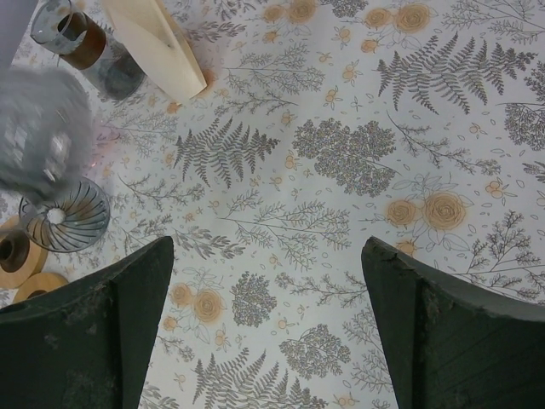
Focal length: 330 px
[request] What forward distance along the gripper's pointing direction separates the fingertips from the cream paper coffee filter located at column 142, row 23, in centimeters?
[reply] About 35.7 centimeters.
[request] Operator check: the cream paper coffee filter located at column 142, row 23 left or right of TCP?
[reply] I'm going with left.
